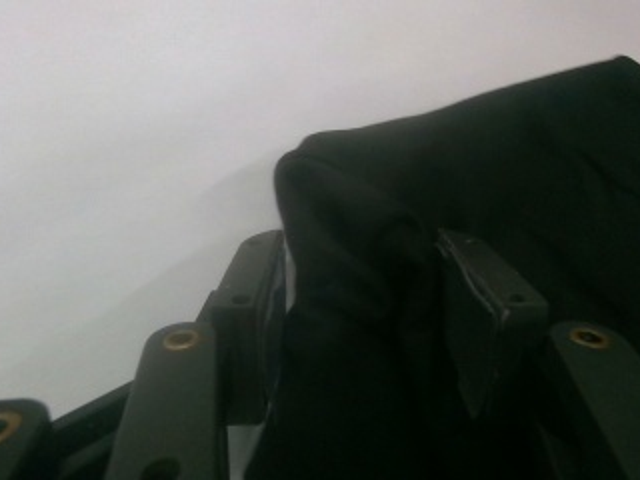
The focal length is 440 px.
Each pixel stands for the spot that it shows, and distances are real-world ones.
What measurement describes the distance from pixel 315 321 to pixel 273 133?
74mm

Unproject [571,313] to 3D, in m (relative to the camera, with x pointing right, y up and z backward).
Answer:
(0.067, -0.019, -0.115)

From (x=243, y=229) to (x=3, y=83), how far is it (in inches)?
3.60

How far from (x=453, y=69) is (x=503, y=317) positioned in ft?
0.47

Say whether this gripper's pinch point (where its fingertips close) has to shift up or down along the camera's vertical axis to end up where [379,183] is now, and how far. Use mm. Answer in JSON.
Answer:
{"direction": "up", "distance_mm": 23}

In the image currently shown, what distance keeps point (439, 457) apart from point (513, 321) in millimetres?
32

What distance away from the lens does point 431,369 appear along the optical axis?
9.0 cm

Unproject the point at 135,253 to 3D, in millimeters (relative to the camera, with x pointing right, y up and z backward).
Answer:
(-47, -3, -111)

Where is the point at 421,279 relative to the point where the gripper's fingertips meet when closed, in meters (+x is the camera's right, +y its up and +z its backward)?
(0.013, -0.001, 0.017)

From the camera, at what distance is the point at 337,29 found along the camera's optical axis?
7.17 inches

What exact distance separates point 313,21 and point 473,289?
14.6 cm

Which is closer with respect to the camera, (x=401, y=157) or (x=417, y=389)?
(x=417, y=389)

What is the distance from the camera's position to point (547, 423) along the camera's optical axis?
6.4 cm

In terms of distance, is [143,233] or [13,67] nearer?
[143,233]

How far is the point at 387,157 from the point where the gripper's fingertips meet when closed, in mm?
35

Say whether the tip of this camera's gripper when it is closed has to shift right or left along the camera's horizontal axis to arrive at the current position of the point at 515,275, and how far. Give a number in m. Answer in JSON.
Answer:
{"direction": "right", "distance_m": 0.027}

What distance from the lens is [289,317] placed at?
94mm

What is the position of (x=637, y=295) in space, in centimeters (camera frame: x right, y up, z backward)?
(9.0, -1.6, -12.2)

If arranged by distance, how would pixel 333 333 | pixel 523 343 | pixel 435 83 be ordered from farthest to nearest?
1. pixel 435 83
2. pixel 333 333
3. pixel 523 343

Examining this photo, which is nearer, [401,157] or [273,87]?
[401,157]

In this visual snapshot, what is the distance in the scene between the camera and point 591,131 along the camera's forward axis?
154 millimetres

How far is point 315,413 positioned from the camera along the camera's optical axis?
8.5 centimetres

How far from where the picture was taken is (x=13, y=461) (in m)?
0.05

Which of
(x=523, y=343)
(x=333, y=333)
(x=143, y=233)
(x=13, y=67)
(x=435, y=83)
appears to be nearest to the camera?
(x=523, y=343)

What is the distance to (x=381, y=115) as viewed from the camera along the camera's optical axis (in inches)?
6.21

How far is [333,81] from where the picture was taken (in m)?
0.16

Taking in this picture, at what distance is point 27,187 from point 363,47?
13.3cm
